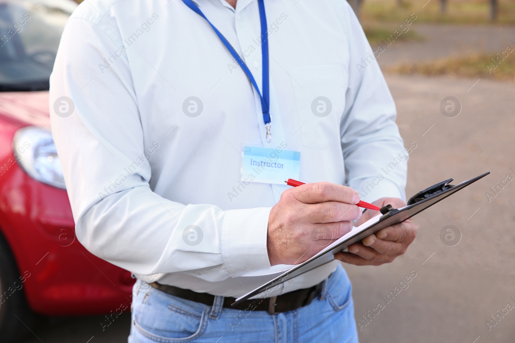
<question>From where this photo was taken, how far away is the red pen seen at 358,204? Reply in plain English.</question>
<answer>Around 92.6 cm.</answer>
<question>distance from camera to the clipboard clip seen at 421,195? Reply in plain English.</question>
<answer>About 93.6 cm.</answer>
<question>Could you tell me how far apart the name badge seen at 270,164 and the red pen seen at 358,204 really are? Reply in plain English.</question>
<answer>18.4 cm or so.</answer>
